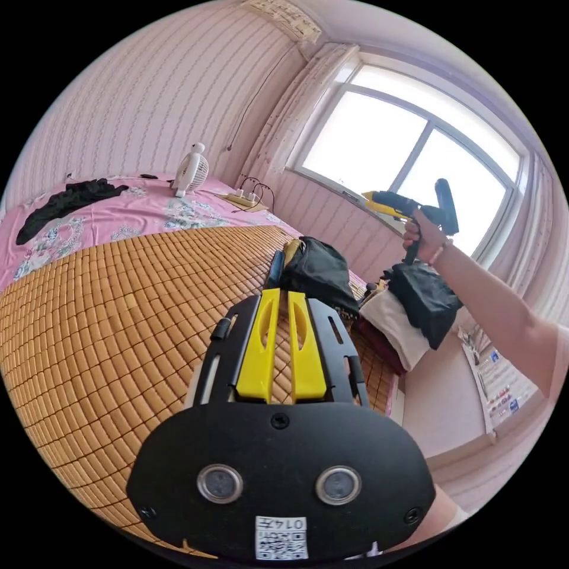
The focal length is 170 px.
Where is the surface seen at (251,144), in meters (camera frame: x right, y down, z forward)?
(-0.452, -1.898, 1.660)

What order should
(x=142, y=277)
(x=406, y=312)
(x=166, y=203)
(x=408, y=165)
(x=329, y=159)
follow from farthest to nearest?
(x=329, y=159), (x=408, y=165), (x=166, y=203), (x=406, y=312), (x=142, y=277)

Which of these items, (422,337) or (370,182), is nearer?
(422,337)

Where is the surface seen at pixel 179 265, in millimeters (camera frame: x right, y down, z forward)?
(-342, -81, 468)

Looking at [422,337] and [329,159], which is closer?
[422,337]

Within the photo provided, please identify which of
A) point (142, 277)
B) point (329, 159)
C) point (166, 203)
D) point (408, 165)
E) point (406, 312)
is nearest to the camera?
point (142, 277)

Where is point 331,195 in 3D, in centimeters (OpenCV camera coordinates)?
(49.0, -102.6, 159.7)

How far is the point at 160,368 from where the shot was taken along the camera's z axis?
248mm

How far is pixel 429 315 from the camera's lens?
39.1 cm

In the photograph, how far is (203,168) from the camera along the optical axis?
2.766 feet

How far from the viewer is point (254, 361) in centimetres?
7.2

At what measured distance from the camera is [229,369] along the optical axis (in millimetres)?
67

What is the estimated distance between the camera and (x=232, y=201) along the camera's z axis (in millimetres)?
1191

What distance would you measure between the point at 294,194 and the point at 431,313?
188.5cm

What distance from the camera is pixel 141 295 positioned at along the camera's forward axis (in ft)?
1.083

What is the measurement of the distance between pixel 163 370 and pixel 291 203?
2018 mm

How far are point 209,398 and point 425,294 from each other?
0.628 metres

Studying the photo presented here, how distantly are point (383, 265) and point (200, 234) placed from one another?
1642 mm

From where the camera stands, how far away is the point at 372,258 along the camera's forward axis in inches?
62.57

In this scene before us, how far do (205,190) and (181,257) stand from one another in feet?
3.336

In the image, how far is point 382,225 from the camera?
143.6cm

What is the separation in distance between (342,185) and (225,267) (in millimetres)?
1744

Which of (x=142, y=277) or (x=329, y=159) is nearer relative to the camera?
(x=142, y=277)
